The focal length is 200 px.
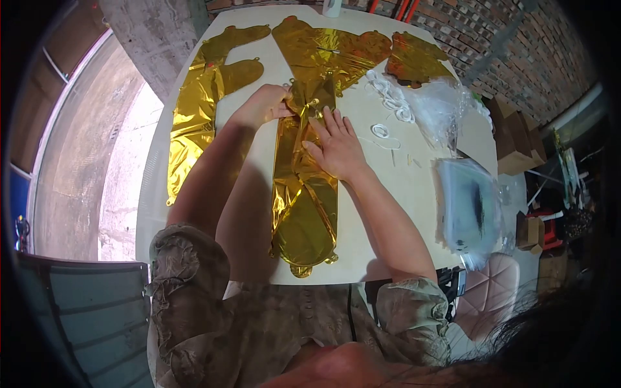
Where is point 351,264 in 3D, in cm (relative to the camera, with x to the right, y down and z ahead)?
(7.1, 14.4, 34.5)

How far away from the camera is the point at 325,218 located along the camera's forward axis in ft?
1.164

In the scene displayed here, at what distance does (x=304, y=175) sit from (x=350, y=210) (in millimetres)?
110

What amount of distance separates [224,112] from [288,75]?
189mm

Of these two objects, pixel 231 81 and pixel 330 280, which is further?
pixel 231 81

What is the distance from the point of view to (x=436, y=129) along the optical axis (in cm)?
43.5

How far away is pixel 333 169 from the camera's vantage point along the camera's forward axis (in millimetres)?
363

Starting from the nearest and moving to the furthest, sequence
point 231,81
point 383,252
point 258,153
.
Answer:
1. point 383,252
2. point 258,153
3. point 231,81

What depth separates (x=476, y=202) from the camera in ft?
1.246

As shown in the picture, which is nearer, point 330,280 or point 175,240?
point 175,240

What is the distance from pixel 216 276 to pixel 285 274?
0.133 meters

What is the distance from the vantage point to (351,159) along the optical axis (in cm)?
35.5

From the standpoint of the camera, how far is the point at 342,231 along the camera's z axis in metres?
0.359

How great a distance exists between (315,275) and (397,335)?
0.181m

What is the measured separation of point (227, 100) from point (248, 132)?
7.47 inches

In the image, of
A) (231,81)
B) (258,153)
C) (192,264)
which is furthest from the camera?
(231,81)

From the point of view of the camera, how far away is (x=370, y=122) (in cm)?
42.8

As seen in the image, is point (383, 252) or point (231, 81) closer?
point (383, 252)

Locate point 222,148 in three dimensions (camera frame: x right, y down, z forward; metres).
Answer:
(-0.139, -0.060, 0.277)

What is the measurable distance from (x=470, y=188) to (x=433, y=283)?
11.36 inches

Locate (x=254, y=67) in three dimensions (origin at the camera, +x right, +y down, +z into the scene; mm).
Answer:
(-160, -321, 448)

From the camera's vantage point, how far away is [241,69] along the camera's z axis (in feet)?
1.451

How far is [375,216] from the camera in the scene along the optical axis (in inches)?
12.97
